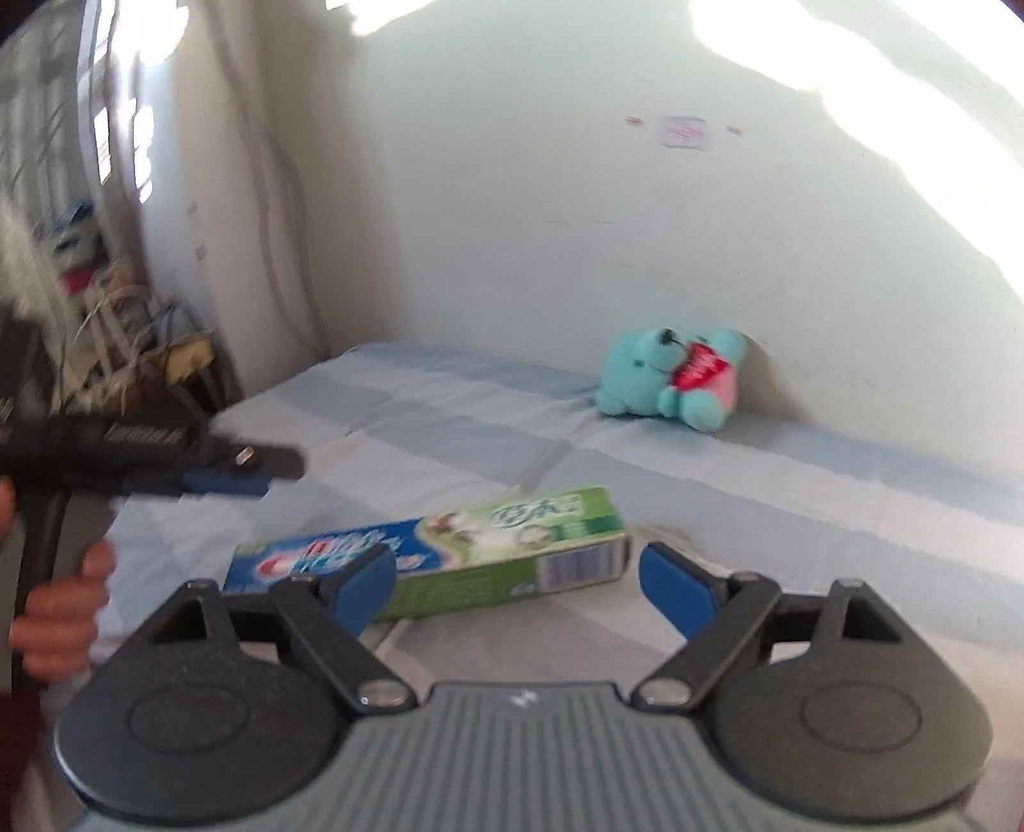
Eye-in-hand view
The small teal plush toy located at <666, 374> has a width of 6 cm.
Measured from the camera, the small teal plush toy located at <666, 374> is 32 cm away.
